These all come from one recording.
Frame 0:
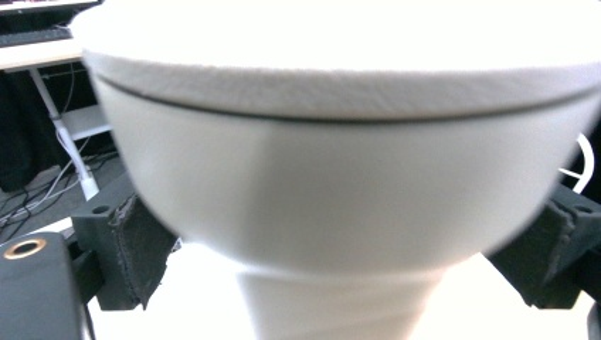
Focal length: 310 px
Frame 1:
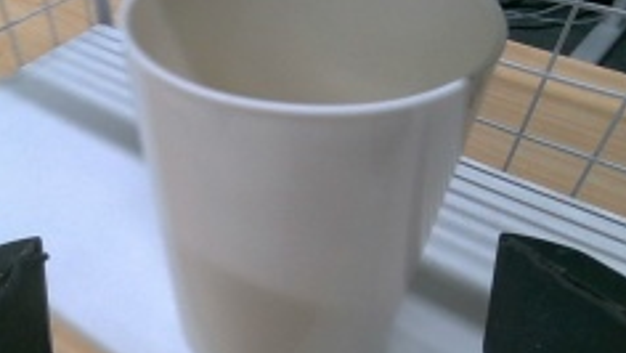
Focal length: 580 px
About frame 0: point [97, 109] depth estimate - 1.5 metres
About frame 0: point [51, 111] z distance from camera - 1.4 metres
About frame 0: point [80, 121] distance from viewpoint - 1.5 metres
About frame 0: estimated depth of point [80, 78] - 1.5 metres
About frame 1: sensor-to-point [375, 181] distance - 0.1 metres
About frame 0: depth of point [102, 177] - 1.7 metres
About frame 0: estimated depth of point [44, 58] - 1.0 metres
